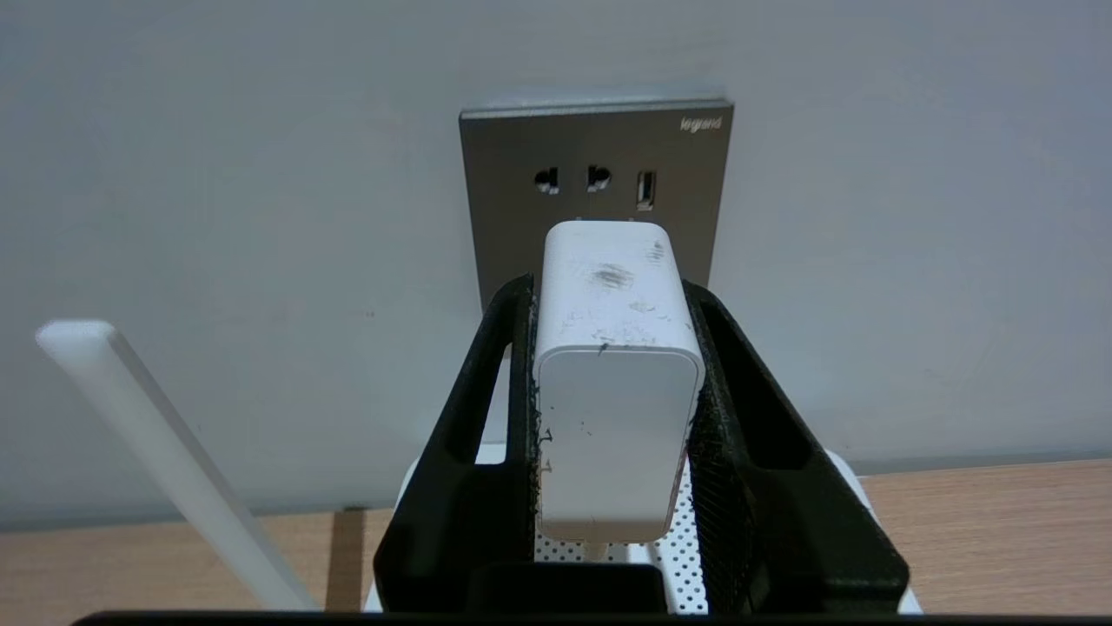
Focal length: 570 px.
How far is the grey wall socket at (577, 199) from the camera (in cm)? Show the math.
Actual size ≈ 8.3 cm
Opposite edges: (469, 211), (721, 184)
Size in the image = √((721 - 469)² + (211 - 184)²) = 253 px
Distance from the camera = focal length × actual size / size in the image = 570 × 8.3 / 253 = 18.7 cm
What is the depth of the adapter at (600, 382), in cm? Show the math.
Actual size ≈ 2.9 cm
Opposite edges: (536, 382), (704, 382)
Size in the image = 704 - 536 = 168 px
Distance from the camera = focal length × actual size / size in the image = 570 × 2.9 / 168 = 9.8 cm
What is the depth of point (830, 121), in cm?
18.0
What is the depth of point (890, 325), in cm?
22.5
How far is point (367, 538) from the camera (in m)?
0.271
